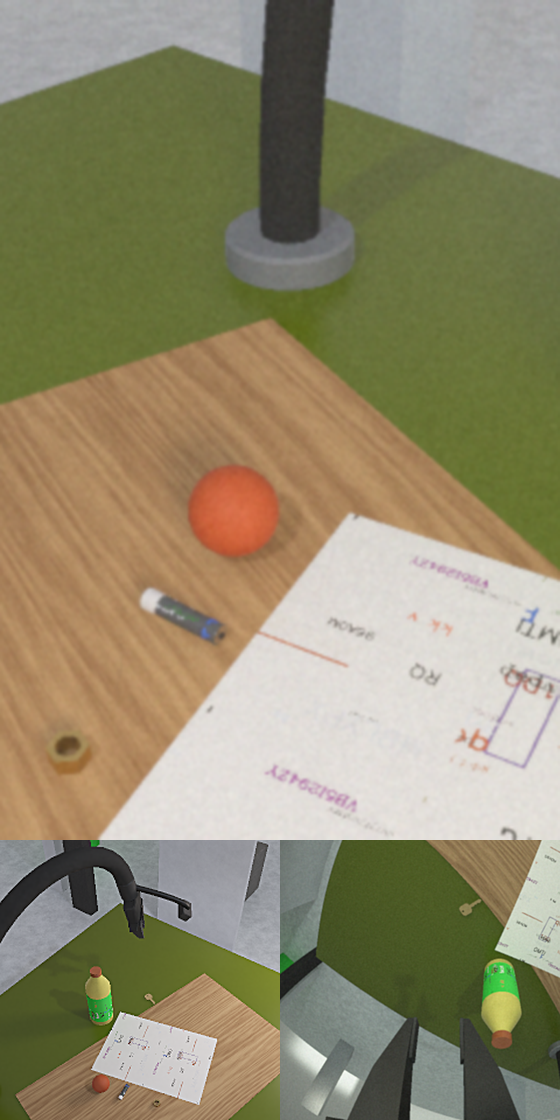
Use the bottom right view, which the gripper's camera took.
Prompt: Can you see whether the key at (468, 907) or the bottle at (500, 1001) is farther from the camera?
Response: the key

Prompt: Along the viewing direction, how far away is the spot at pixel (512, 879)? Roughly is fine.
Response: 10 in

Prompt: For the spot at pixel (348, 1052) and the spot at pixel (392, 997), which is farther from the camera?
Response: the spot at pixel (348, 1052)

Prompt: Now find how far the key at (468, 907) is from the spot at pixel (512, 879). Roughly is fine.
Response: 4 in

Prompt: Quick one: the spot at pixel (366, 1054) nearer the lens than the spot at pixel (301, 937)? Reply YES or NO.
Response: NO

